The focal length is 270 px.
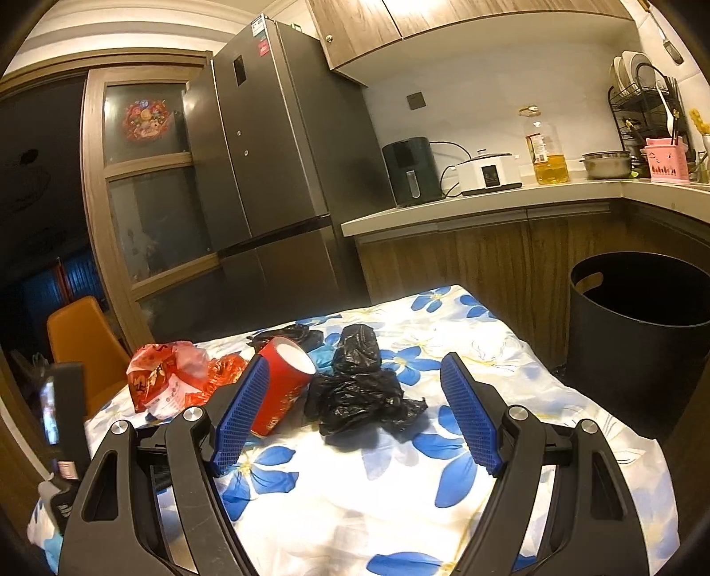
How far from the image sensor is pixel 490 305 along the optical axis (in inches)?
32.71

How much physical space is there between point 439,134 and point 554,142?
0.586 meters

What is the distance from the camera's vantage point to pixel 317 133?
90.2 cm

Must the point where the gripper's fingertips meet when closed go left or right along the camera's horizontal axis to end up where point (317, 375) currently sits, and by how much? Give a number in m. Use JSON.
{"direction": "left", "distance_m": 0.034}

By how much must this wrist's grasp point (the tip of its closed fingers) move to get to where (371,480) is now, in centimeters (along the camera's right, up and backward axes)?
(1.3, -11.1, -4.6)

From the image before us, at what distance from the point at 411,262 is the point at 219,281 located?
101.1 cm

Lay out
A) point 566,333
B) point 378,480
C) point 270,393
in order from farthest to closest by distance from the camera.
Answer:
point 566,333 > point 270,393 > point 378,480

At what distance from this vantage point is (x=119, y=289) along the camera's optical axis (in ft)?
2.858

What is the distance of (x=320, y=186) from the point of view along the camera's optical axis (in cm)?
90.3

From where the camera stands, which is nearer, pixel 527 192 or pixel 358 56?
pixel 527 192

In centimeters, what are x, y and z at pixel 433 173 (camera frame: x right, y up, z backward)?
(35.6, 51.8, -110.2)

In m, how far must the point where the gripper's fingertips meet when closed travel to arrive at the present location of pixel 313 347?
0.236

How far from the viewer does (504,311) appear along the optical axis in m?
0.811

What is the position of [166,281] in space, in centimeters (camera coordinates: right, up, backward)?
(-88.8, 4.0, -108.8)

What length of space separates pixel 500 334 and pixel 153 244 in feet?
4.607

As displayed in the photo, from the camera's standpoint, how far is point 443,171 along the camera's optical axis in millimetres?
1172

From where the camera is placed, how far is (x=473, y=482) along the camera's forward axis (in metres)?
0.146

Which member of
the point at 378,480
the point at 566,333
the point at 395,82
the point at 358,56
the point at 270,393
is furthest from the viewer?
the point at 395,82

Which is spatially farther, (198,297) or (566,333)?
(198,297)

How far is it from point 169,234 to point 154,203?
0.186m

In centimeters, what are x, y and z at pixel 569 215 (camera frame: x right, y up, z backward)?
(63.4, 21.8, -59.7)

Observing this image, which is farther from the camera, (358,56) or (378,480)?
(358,56)

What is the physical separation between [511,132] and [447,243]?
76.2 cm

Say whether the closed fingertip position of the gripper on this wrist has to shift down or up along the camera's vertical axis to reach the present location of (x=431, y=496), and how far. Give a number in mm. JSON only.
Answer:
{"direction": "down", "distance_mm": 110}

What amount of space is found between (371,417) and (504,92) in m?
1.455

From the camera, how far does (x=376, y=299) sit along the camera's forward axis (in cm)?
105.5

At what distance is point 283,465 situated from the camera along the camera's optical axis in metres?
0.201
